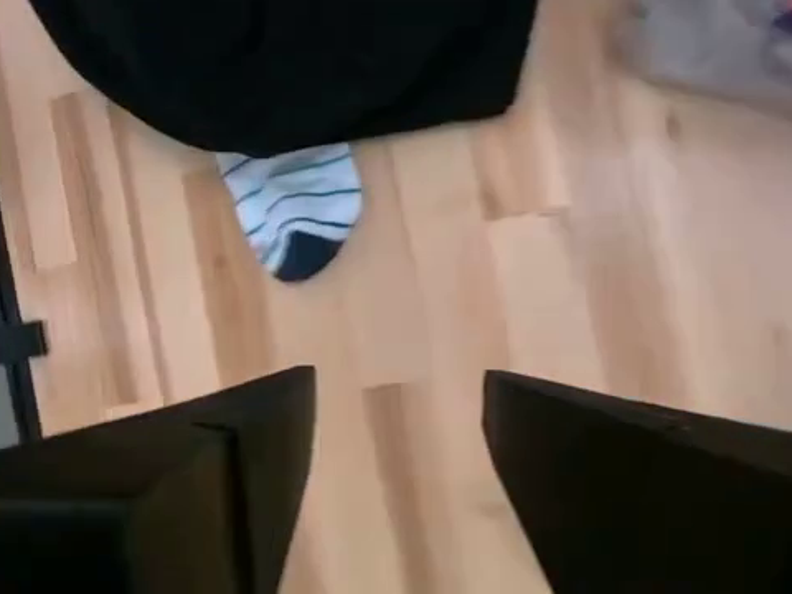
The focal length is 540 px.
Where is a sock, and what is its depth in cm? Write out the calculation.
Location: (294, 188)
Opposite edges: (287, 153), (298, 281)
Span in the image = sqrt((298 - 287)^2 + (281 - 153)^2) = 128 px
Actual span ≈ 7.6 cm
Distance = focal length * actual span / span in the image = 540 * 7.6 / 128 = 32.1 cm
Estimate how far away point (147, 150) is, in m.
0.345
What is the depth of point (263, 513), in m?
0.069
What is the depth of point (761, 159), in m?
0.268
